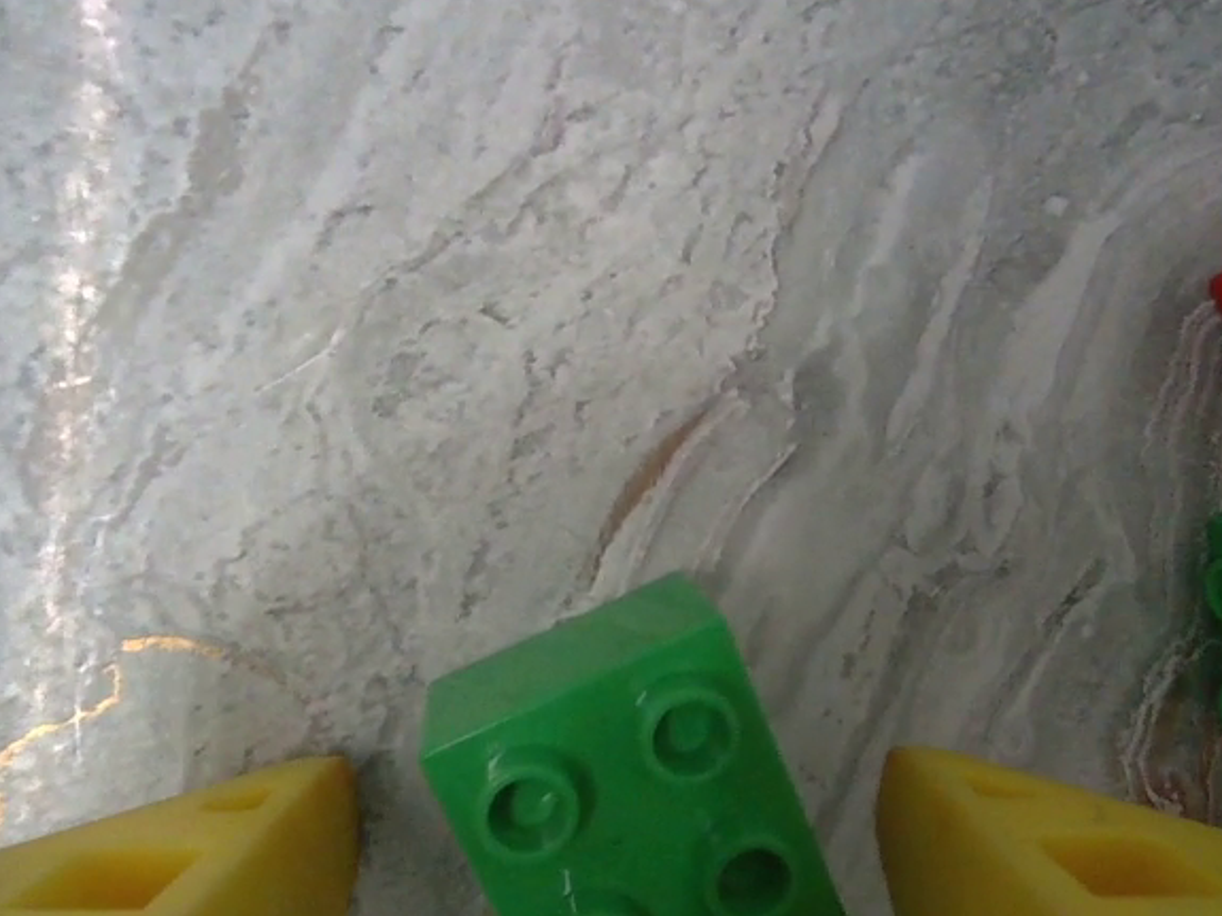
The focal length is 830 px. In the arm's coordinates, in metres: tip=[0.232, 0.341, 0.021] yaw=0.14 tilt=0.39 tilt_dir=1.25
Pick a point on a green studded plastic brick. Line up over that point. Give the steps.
Green studded plastic brick: at (630, 819)
Spot straight below the gripper: (620, 793)
Error right in the image: about -0.002 m
Error up in the image: about 0.005 m, after correcting for the viewing angle (in raw pixels, the point is below the landing spot)
Image right, in the arm's axes = (cos(yaw), sin(yaw)) = (cos(0.14), sin(0.14)) = (0.990, 0.140)
Image up, in the arm's axes = (-sin(yaw), cos(yaw)) = (-0.140, 0.990)
Move = error right * image right + error up * image up = -0.002 * (0.990, 0.140) + 0.005 * (-0.140, 0.990) = (-0.003, 0.005) m
New position = tip + move = (0.232, 0.341) + (-0.003, 0.005) = (0.229, 0.346) m
Distance to move = sqrt((-0.003)^2 + 0.005^2) = 0.006 m
Already lined up (within 0.02 m)? 0.006 < 0.02, so yes
